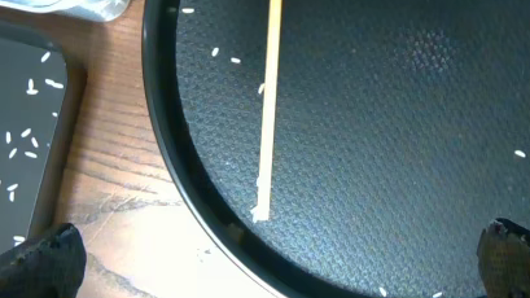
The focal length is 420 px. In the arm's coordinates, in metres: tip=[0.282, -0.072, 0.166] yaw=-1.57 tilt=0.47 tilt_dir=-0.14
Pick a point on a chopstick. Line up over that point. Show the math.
Chopstick: at (261, 210)
Going straight down, the gripper lands at: (260, 151)
Error right in the image ≈ 0.001 m
Error up in the image ≈ -0.037 m
Image right, in the arm's axes = (cos(yaw), sin(yaw)) = (cos(-1.57), sin(-1.57)) = (0.001, -1.000)
Image up, in the arm's axes = (-sin(yaw), cos(yaw)) = (1.000, 0.001)
Move = error right × image right + error up × image up = 0.001 × (0.001, -1.000) + (-0.037) × (1.000, 0.001) = (-0.037, -0.001) m
Goal = tip + move = (0.282, -0.072) + (-0.037, -0.001) = (0.245, -0.073) m
Distance to move = √((-0.037)² + (-0.001)²) = 0.037 m
Already lined up (within 0.02 m)? 0.037 ≥ 0.02, so no
